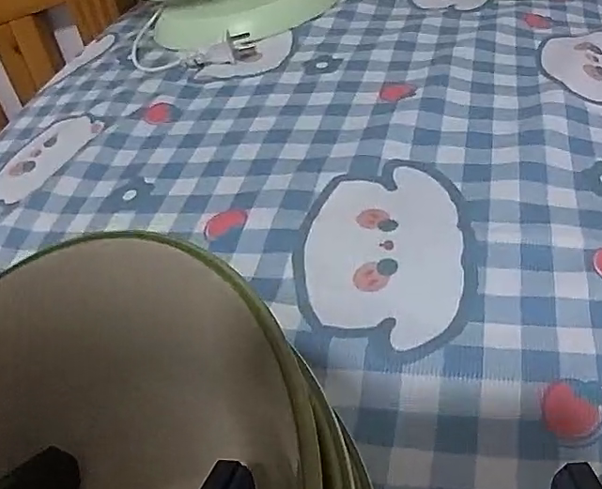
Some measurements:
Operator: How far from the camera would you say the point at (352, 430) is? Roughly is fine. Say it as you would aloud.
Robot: one hundred ninety-six millimetres
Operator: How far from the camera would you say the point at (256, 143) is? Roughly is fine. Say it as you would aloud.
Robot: three hundred thirty-seven millimetres
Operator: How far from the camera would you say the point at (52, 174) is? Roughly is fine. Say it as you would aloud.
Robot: three hundred sixty-six millimetres
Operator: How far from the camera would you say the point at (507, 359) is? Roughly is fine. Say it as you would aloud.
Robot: two hundred three millimetres
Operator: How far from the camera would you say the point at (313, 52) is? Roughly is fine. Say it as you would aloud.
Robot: four hundred thirteen millimetres
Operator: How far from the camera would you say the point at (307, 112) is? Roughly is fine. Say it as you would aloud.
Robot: three hundred fifty-four millimetres
